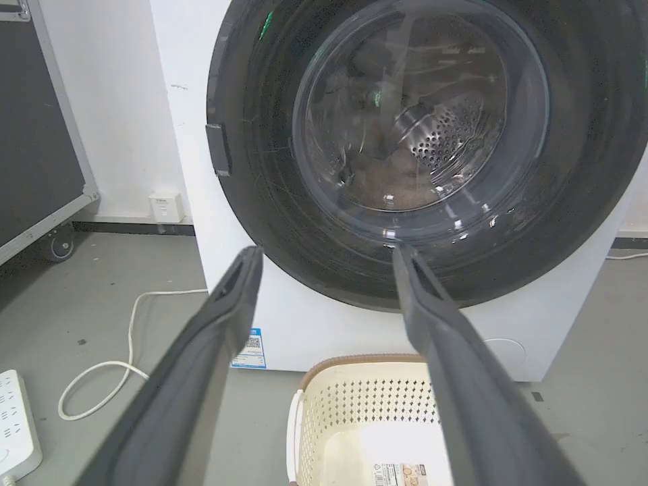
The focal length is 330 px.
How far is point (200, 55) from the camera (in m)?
0.374
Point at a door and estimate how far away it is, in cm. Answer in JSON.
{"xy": [597, 168], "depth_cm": 36.4}
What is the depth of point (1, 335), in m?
0.766
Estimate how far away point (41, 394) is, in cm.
63.3
